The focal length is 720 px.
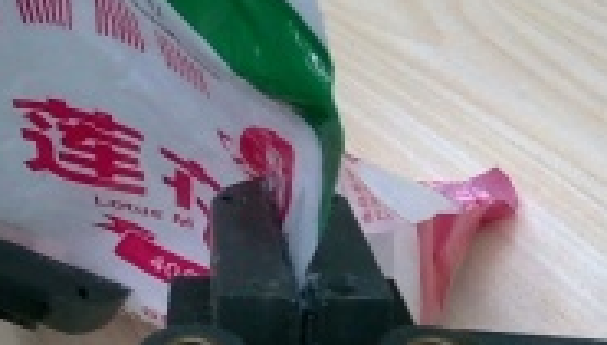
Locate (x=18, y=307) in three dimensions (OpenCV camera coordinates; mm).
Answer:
(-70, 33, 167)

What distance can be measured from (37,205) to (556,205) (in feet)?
0.527

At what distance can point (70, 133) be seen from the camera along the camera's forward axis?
4.97 inches

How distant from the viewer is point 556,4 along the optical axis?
294 mm

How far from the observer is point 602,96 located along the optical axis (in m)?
0.260

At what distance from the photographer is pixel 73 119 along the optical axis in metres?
0.122

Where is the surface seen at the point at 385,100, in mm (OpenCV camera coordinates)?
(30, -27, 276)

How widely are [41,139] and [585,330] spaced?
0.157 metres

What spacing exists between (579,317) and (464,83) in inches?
3.90

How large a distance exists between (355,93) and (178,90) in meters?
0.185

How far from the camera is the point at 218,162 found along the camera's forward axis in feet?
0.363

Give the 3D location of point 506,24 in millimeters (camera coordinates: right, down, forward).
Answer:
(78, -57, 291)

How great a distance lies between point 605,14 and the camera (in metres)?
0.286

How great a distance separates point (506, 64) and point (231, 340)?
0.751ft

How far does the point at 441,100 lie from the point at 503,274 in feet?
0.250

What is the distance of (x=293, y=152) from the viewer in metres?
0.091

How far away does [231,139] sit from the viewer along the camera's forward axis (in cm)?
10.1

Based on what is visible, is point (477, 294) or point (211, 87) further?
point (477, 294)

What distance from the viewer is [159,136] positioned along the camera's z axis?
115mm
